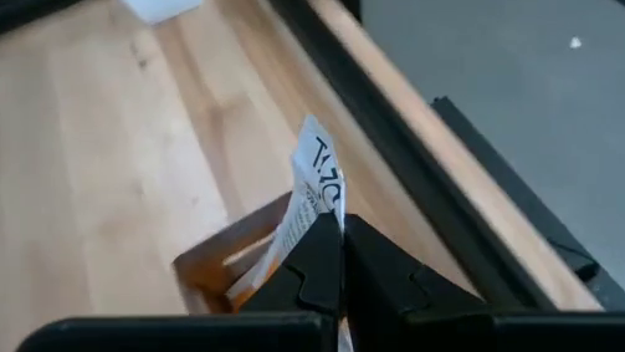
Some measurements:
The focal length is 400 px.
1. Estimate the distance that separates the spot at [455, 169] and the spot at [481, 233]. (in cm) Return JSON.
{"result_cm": 3.9}
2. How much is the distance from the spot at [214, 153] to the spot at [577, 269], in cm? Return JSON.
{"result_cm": 48.4}
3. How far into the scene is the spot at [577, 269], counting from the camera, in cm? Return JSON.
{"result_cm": 50.8}
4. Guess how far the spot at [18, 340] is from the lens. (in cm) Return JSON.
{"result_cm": 21.6}
